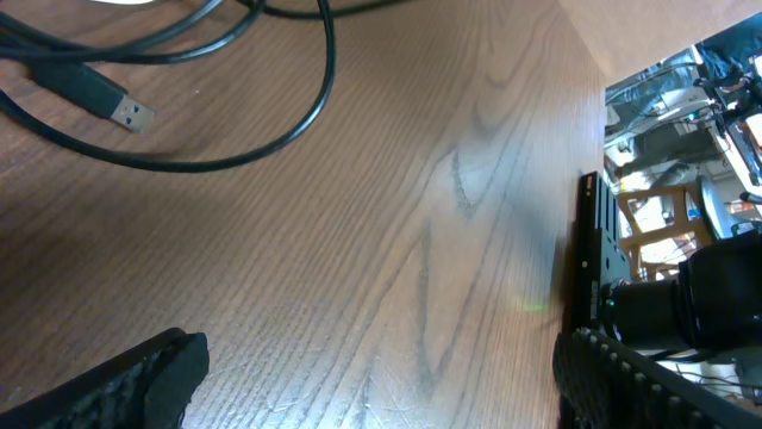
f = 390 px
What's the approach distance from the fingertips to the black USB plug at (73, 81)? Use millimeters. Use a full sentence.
The approach-axis offset between the TCP and the black USB plug at (73, 81) is 93 millimeters.
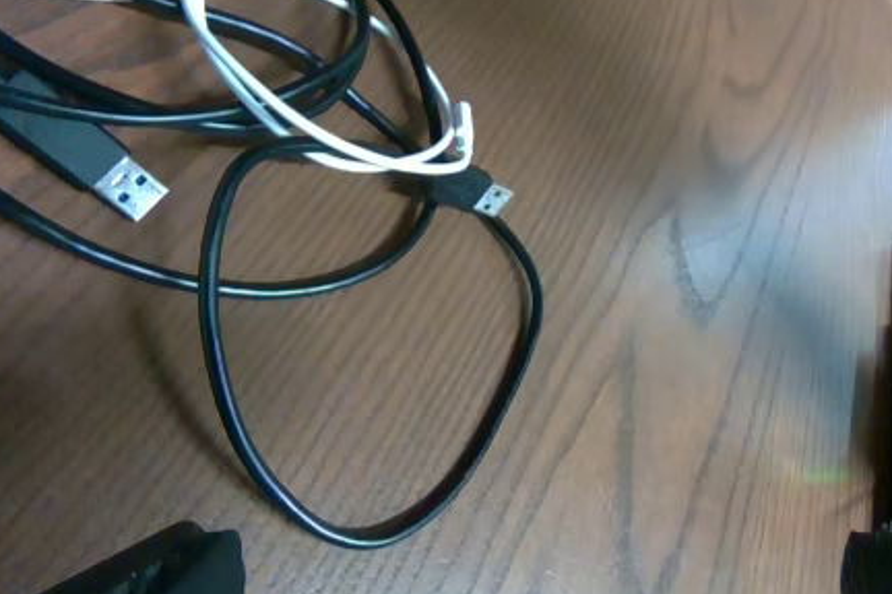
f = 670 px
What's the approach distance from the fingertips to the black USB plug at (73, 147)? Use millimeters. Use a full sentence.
The approach-axis offset between the TCP and the black USB plug at (73, 147) is 96 millimeters.
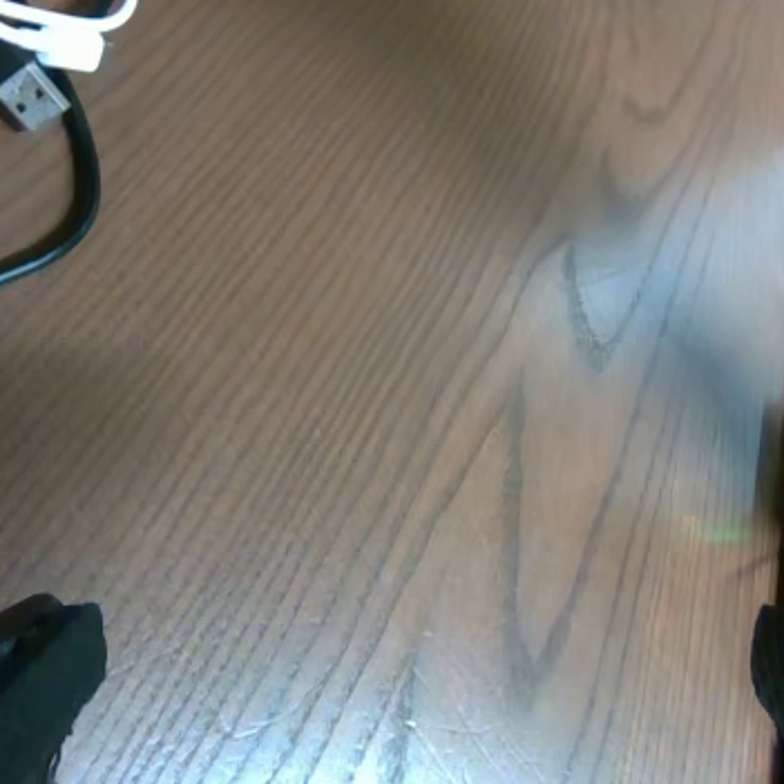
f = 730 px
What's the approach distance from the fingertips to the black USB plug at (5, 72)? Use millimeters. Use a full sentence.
The approach-axis offset between the TCP and the black USB plug at (5, 72) is 122 millimeters.
